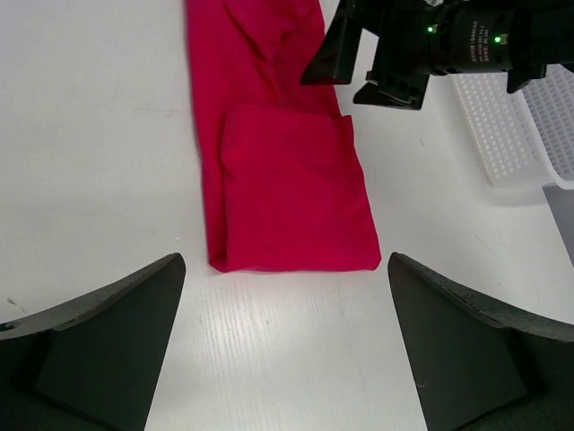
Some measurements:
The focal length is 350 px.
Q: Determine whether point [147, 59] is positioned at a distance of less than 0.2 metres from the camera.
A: No
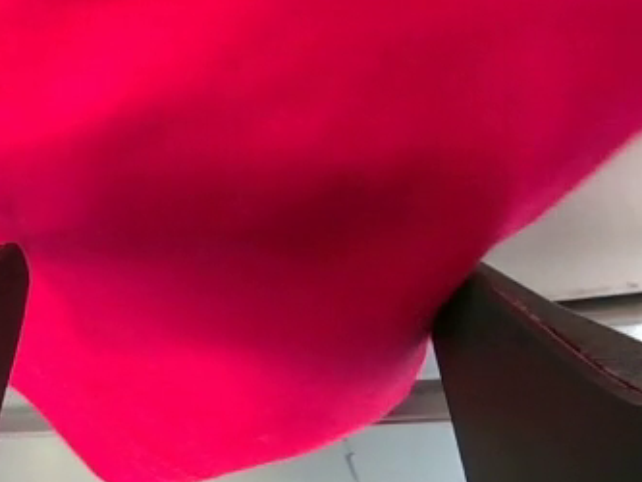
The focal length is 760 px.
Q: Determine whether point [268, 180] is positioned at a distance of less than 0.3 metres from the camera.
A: Yes
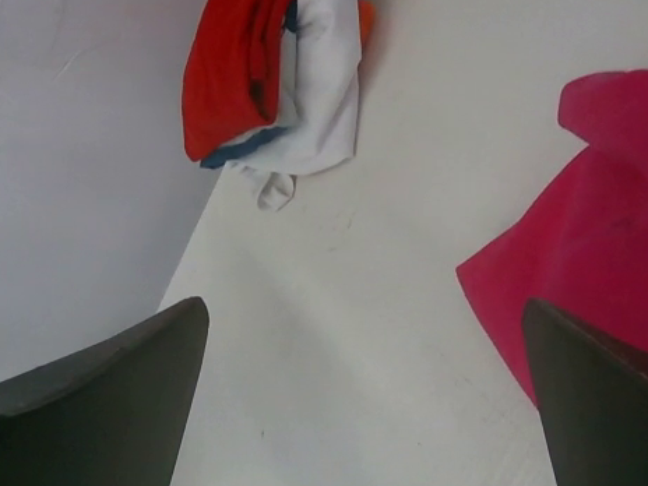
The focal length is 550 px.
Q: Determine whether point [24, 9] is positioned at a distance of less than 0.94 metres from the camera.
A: Yes
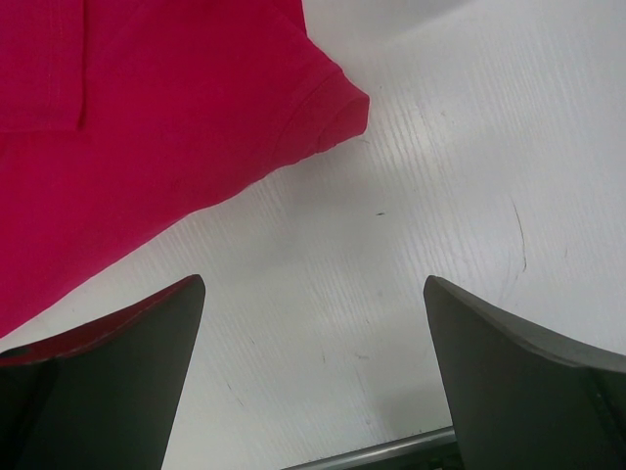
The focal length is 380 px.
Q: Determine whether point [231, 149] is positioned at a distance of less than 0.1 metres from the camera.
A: No
